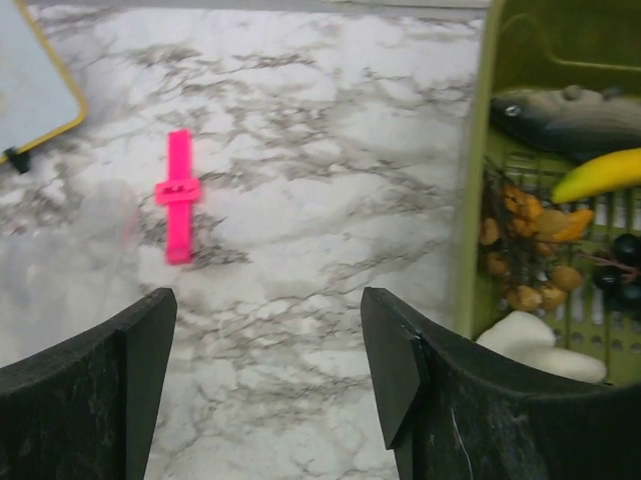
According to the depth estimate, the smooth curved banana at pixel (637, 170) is 15.5in from the camera.
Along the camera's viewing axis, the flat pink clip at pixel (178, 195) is 18.1in out.
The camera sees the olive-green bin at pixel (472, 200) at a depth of 11.1in.
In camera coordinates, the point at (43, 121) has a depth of 18.4in.
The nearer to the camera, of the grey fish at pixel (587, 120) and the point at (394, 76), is the grey fish at pixel (587, 120).
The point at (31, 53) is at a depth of 17.3in.
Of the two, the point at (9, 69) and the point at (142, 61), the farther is the point at (142, 61).
